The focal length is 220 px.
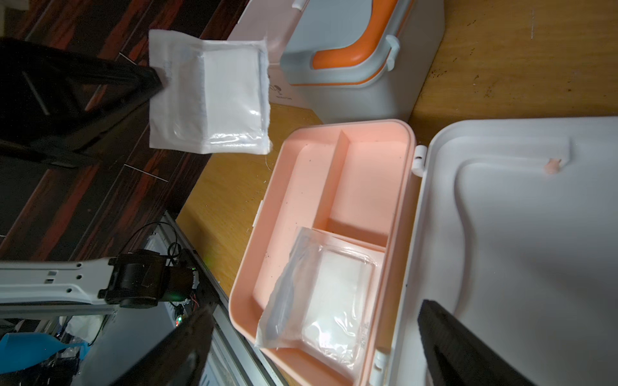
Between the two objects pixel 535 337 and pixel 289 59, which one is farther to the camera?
pixel 289 59

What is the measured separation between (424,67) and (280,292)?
1.150 ft

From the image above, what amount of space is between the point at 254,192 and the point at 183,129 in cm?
30.6

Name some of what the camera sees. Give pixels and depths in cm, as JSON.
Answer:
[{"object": "open kit", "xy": [368, 187], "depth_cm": 22.0}]

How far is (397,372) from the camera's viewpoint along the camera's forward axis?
150mm

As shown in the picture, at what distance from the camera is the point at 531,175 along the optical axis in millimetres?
161

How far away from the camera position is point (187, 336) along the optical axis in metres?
0.083

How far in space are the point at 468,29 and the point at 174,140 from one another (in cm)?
43.7

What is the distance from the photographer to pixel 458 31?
0.344 m

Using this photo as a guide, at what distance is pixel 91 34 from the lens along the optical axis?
482mm

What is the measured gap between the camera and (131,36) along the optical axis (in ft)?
1.726

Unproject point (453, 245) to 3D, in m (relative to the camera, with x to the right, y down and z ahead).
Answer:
(0.107, 0.038, 0.165)

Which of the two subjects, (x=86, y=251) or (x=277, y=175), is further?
(x=86, y=251)

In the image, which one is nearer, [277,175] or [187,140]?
[187,140]

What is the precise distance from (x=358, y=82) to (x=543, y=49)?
245mm

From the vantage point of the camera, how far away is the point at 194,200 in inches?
24.18

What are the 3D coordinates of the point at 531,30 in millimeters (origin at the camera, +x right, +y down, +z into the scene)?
(290, -199, 285)

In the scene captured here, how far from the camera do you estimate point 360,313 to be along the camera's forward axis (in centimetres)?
17.9
